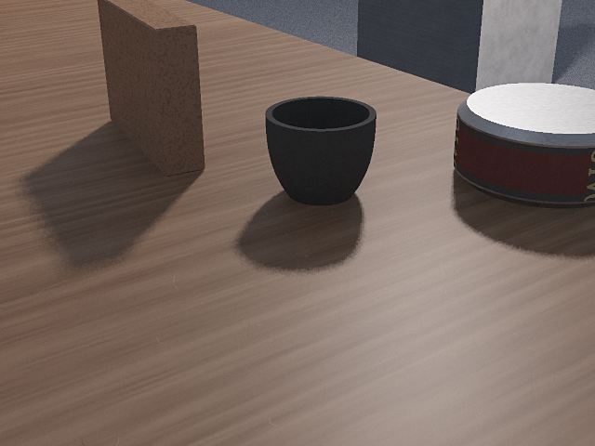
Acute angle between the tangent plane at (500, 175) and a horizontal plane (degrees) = 90
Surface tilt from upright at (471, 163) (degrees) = 0
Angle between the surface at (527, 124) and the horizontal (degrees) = 0
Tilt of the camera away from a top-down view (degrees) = 64
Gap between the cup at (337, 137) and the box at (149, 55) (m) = 0.039
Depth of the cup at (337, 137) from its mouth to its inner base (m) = 0.037
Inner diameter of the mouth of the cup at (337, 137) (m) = 0.044
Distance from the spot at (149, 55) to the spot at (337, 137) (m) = 0.103
